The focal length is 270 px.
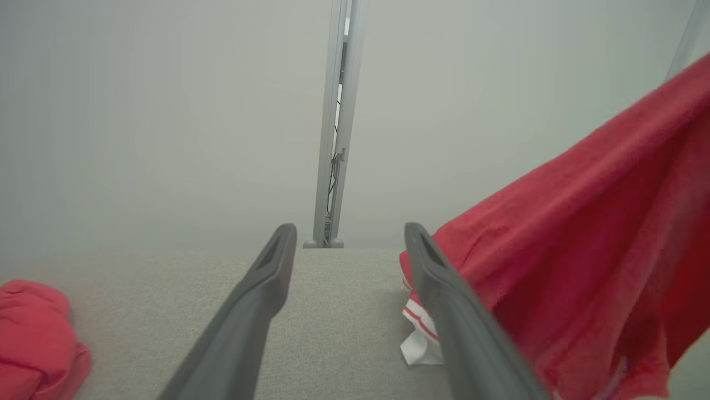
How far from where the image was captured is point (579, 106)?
2.593 ft

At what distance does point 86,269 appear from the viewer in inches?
13.68

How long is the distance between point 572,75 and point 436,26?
436mm

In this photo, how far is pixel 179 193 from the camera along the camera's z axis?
63.3 cm

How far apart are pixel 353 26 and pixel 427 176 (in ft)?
1.374

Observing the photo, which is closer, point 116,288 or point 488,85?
point 116,288

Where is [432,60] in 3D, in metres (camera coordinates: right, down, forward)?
(0.189, -0.315, 0.664)

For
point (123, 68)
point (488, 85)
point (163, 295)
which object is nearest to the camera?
point (163, 295)

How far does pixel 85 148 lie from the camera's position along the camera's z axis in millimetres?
555

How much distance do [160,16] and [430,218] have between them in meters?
0.788

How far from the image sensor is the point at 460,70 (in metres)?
0.686

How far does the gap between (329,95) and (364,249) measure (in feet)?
1.192

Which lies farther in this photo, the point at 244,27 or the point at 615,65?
the point at 615,65

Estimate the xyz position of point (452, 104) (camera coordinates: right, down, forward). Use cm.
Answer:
(25.3, -22.2, 71.2)

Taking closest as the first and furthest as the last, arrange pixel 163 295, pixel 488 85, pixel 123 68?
1. pixel 163 295
2. pixel 123 68
3. pixel 488 85

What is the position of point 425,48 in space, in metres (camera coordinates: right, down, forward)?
(0.169, -0.337, 0.651)

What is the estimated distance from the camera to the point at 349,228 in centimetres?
78.0

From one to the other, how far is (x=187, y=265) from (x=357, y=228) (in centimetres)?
47.1

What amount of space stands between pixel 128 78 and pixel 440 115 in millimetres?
697

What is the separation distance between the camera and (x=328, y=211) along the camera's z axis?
75.2 centimetres

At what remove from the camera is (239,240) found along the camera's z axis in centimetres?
70.7

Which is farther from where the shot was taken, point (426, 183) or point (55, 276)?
point (426, 183)

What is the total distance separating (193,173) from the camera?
62.5 centimetres
